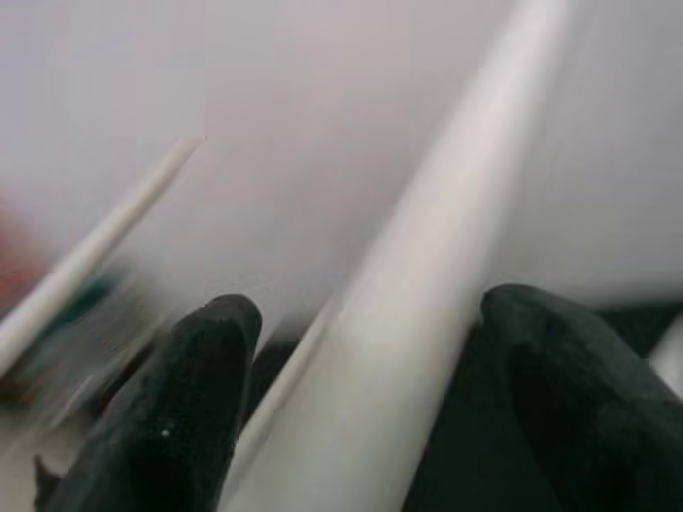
**Question:** How far into the scene is the point at (569, 373), counting from the camera, in meters?
**Answer:** Approximately 0.066 m.

**Question:** How much farther than the point at (576, 354) is the point at (249, 352) from the camera, in meters?
**Answer:** Close to 0.026 m.

**Question:** is the camera less than 0.03 m away from the point at (585, 338)
**Answer:** no

**Question:** Would you say the point at (543, 395) lies more than 0.1 m from where the camera is?
**Answer:** no

